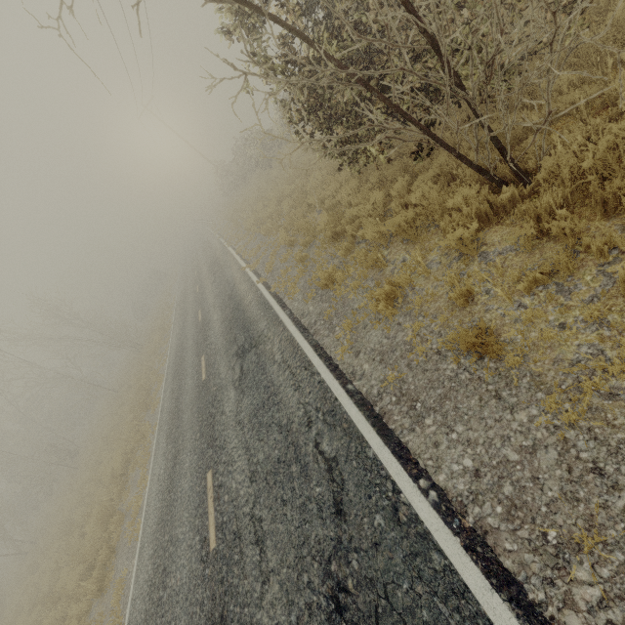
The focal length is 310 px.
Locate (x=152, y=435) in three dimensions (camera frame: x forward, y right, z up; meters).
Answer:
(13.31, -6.80, -5.22)

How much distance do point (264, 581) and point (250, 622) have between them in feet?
1.50

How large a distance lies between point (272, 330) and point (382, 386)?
4434 millimetres

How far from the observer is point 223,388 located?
355 inches

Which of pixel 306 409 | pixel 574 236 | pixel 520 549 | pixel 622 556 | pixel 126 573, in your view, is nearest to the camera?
pixel 622 556

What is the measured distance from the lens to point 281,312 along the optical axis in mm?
8781

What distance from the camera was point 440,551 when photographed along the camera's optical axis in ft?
9.82

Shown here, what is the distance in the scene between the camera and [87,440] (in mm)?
26781

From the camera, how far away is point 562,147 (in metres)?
3.94

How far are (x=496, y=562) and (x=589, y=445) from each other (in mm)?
1293

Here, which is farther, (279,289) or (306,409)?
(279,289)

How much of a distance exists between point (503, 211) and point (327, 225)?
4916mm

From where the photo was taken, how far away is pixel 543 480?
280 cm

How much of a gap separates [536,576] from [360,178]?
9422mm

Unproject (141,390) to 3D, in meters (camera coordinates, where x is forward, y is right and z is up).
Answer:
(18.38, -10.08, -4.57)

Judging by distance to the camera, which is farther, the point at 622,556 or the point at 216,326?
the point at 216,326

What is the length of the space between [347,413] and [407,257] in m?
3.09

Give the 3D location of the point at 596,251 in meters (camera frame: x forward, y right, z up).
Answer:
(3.33, 3.02, 0.65)

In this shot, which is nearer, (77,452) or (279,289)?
(279,289)

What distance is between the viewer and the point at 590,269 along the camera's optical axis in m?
3.38

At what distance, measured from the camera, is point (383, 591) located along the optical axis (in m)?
3.16

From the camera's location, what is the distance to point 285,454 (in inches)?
213

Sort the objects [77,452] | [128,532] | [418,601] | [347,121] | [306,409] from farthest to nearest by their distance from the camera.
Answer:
[77,452], [128,532], [347,121], [306,409], [418,601]
